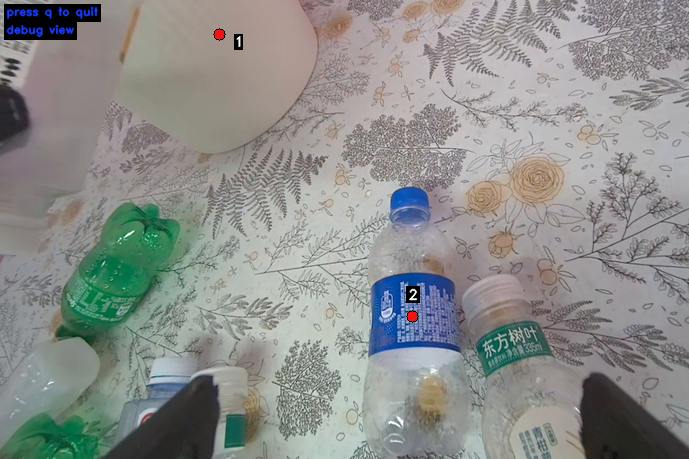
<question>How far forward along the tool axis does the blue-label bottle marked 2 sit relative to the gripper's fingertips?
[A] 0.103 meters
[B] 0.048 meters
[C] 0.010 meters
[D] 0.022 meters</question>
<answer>A</answer>
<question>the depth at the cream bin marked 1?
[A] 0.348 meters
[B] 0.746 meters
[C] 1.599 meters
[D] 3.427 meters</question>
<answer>A</answer>
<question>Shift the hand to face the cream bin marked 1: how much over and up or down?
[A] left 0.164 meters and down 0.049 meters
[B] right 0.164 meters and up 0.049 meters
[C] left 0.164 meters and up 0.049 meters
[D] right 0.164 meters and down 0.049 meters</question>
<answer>C</answer>
